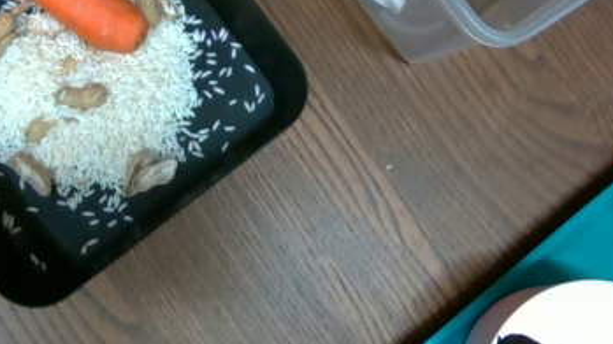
Of point [492, 165] and point [39, 62], which one is farther from the camera? point [492, 165]
How far is point [144, 232] from me, looking through this camera in cm? A rough figure will do. Say it as you would aloud. thirty centimetres
Find the distance between point [413, 81] and the camera. Answer in cm. A rough figure will do. Say it as you would aloud. thirty-four centimetres
Compute the norm of the vector from point [492, 165] to point [39, 62]. Answer in cm. A rough figure will do. Say it as you would aloud. twenty-six centimetres
Camera-to-point [153, 292] range in cm? A rough figure will do. Say it as you would aloud. thirty-one centimetres
depth of point [208, 104]
Answer in cm. A rough figure will do. Say it as you would aloud. thirty-one centimetres
